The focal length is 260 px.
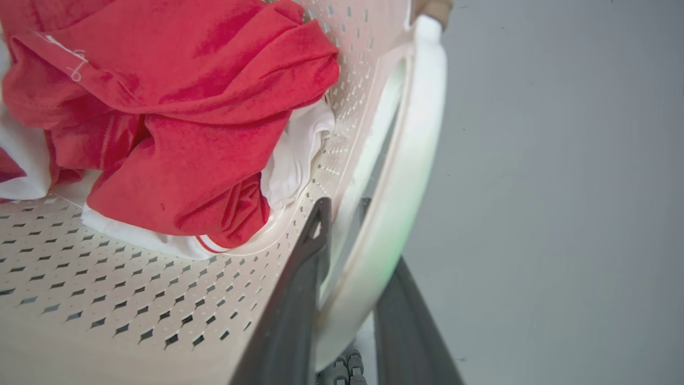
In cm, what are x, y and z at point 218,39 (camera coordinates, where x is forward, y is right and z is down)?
(15.9, -7.5, -9.2)

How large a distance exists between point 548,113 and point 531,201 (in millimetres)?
143

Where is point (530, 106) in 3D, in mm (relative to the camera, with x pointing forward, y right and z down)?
(403, 296, -130)

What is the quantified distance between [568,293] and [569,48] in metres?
0.41

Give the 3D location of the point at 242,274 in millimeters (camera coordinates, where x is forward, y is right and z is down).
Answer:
(178, -67, 57)

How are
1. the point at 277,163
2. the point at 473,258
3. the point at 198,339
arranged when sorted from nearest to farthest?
the point at 198,339 → the point at 277,163 → the point at 473,258

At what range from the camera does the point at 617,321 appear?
1.360 ft

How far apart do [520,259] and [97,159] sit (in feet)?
1.66

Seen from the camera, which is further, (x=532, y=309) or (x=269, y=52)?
(x=532, y=309)

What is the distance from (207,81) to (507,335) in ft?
1.68

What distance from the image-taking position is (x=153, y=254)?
0.595 ft

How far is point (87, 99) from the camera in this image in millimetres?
153

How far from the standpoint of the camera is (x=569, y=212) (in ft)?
1.29

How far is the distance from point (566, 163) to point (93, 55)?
55.4 cm

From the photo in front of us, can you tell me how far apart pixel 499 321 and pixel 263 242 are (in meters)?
0.40

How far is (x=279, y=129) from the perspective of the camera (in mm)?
163

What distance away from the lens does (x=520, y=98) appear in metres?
0.40

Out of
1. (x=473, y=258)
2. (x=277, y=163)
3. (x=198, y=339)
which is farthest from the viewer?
(x=473, y=258)

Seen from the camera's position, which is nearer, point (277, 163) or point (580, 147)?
point (277, 163)

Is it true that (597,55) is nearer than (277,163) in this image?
No

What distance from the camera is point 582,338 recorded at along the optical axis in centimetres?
42.1

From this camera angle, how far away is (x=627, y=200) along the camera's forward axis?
1.306ft

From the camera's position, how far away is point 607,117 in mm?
416
